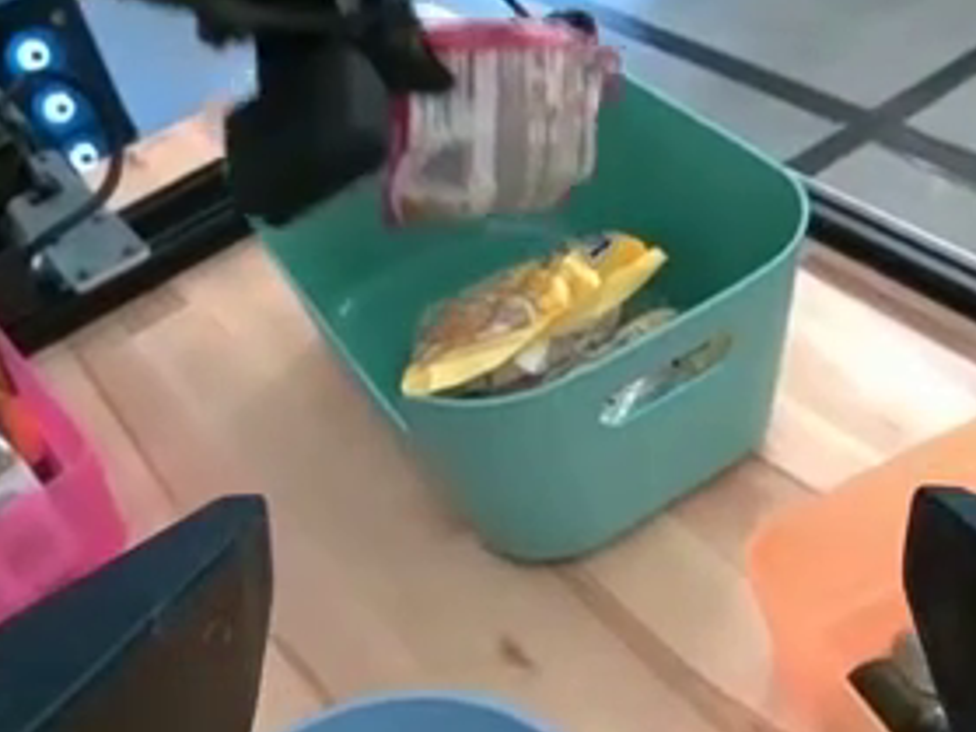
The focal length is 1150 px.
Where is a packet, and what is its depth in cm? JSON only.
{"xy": [498, 117], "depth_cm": 47.1}
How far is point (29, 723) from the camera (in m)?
0.064
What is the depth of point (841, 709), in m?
0.374
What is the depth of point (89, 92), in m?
2.365
